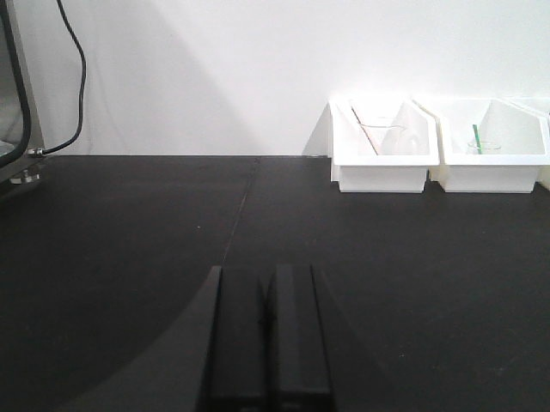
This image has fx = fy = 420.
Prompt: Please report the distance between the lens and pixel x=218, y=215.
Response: 61.7 centimeters

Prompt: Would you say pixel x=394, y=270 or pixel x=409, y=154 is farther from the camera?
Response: pixel x=409, y=154

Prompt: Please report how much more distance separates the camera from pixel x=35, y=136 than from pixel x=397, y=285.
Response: 33.0 centimeters

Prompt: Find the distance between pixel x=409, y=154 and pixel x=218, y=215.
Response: 31.9 centimeters

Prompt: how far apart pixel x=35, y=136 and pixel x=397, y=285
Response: 67.3 centimeters

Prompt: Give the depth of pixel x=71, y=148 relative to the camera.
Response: 92.2 centimeters

